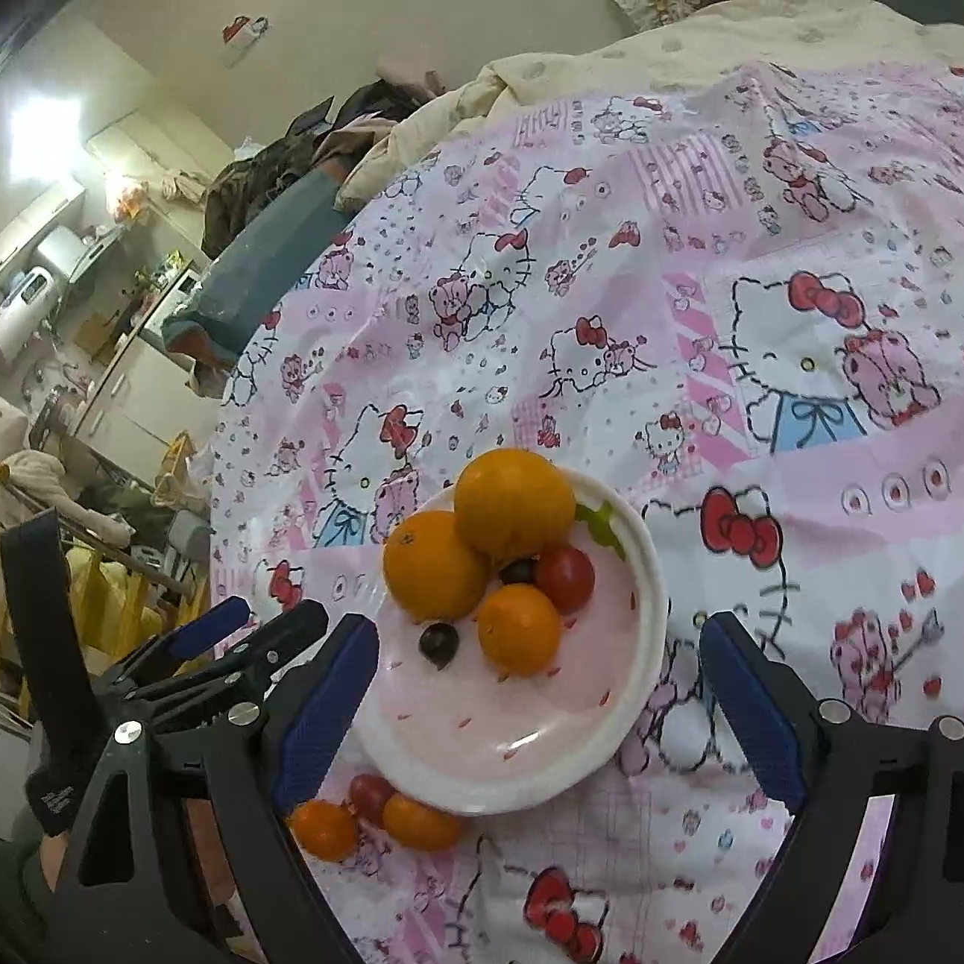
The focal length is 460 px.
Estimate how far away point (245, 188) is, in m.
0.58
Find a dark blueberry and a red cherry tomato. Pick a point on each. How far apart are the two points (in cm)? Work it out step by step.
Dark blueberry: pixel (438, 640), depth ≈ 25.2 cm
Red cherry tomato: pixel (563, 573), depth ≈ 22.8 cm
Difference in the image plane ≈ 8.3 cm
Depth difference = 25.2 − 22.8 = 2.4 cm
Straight-line distance = √(difference in the image plane² + depth difference²) = √(8.3² + 2.4²) = 8.6 cm
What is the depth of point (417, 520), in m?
0.26
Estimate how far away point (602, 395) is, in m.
0.28
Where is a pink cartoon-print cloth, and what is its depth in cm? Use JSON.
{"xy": [845, 321], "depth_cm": 20.8}
